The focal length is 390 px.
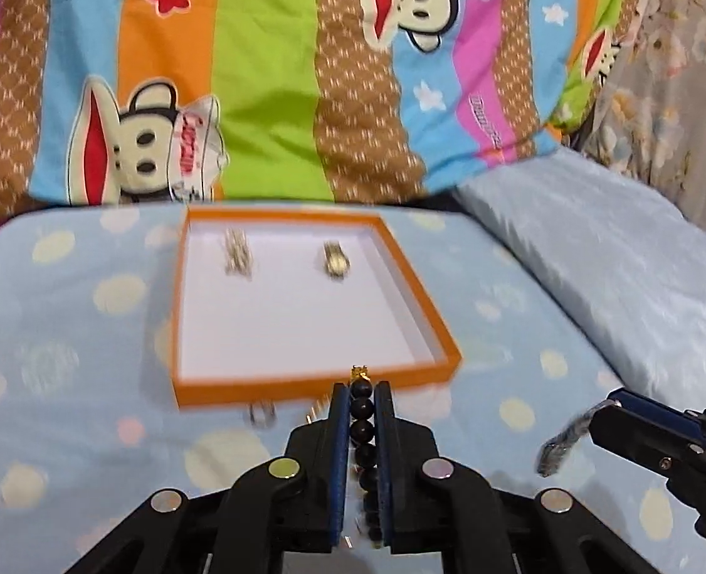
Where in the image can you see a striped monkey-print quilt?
(267, 43)

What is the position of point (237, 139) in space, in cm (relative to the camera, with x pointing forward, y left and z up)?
(47.1, 15.4, 19.6)

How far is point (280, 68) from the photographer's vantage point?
1.500ft

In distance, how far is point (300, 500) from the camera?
7.0 centimetres

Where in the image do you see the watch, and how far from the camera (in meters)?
(560, 446), 0.150 meters

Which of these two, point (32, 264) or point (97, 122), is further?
point (97, 122)

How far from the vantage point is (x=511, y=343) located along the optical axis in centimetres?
35.4

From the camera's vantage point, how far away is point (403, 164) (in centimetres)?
51.9

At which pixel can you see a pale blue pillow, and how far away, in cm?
(643,288), 45.4 cm

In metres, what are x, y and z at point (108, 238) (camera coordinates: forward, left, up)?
(0.334, 0.249, 0.050)

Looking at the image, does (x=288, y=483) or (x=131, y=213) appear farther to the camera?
(x=131, y=213)

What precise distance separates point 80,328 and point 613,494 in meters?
0.459

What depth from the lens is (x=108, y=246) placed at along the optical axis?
325mm

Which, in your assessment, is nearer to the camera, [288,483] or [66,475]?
[288,483]

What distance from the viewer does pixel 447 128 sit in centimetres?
58.5

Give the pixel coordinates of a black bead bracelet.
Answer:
[362,433]

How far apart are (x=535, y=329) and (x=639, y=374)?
0.134 meters

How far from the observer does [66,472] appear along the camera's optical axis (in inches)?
6.69

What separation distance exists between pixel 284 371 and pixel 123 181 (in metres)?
0.322

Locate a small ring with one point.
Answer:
(262,414)

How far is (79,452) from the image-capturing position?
18.3 centimetres

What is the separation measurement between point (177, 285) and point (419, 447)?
0.251 meters

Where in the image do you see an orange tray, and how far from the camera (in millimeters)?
(311, 386), 247 millimeters
